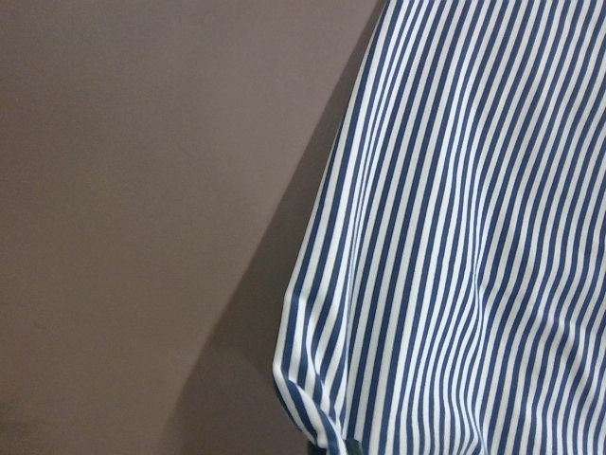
### How far apart are point (97, 37) and point (102, 439) in real space, point to point, in cm?
About 19.6 cm

### What's the range from the camera to point (146, 364), in cm?
About 21.0 cm

### Point (311, 375) further away than point (453, 261)?
No

### How much further away from here is point (496, 124) than point (102, 439), in cm?
About 3.7 cm

### What distance is point (97, 37) from the camera at, in cm?
About 22.1 cm

### Distance, point (496, 124) to point (270, 106), in cm?
About 12.5 cm

### what depth is point (270, 106) at
Measure in cm.
About 22.3 cm

